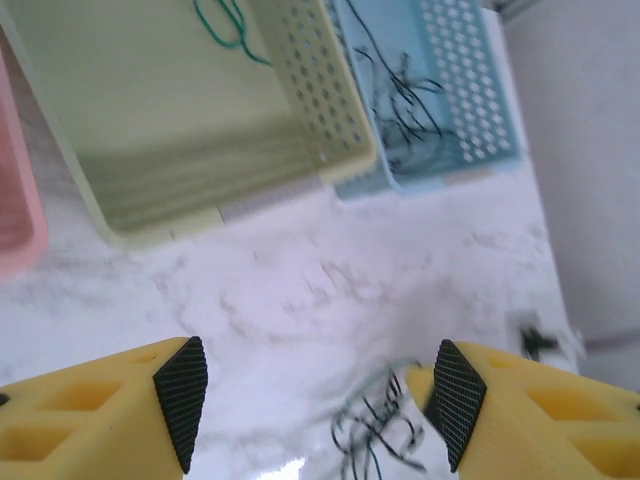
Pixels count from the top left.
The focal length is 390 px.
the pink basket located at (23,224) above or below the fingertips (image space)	Above
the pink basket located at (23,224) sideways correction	Left: 15.1 centimeters
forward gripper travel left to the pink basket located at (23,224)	10.1 centimeters
